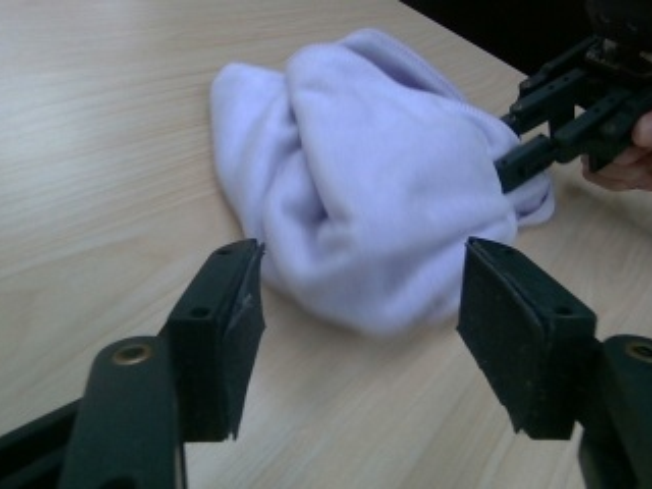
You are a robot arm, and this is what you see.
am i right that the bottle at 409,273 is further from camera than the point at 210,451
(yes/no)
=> Bottle not visible
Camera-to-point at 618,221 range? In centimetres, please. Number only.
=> 34.9
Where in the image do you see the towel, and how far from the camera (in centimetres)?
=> 367,172, 19.4 cm
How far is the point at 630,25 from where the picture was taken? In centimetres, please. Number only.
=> 23.9
